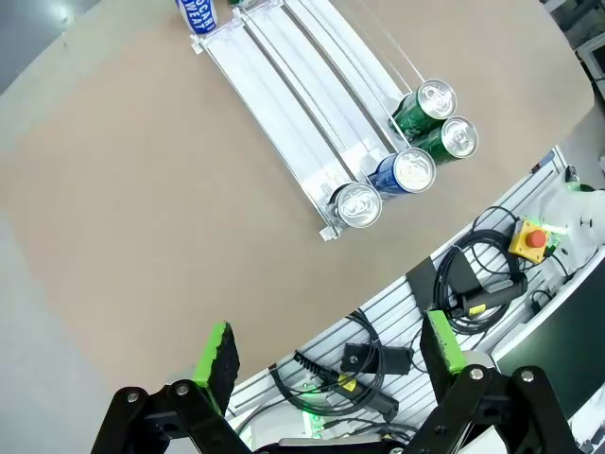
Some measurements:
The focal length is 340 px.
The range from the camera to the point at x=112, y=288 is 505 mm.
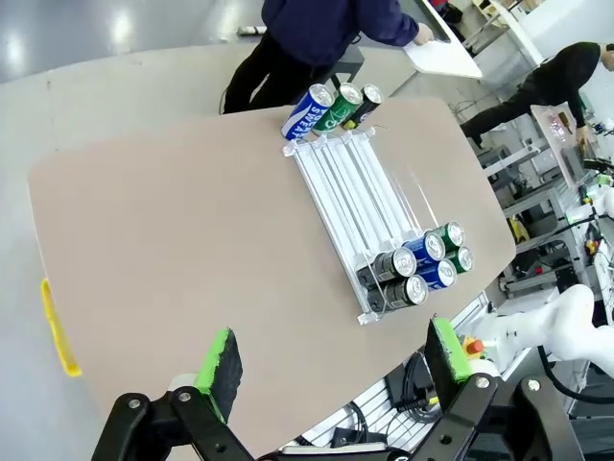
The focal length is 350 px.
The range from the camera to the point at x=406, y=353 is 681 mm.
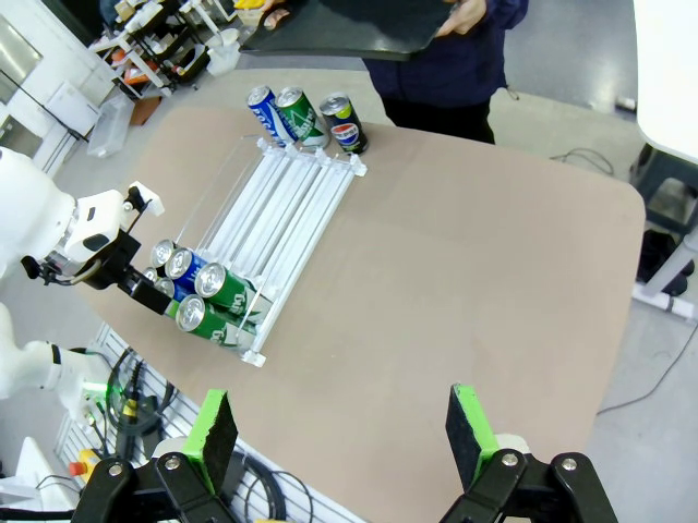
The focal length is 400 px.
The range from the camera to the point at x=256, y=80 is 2444 mm.
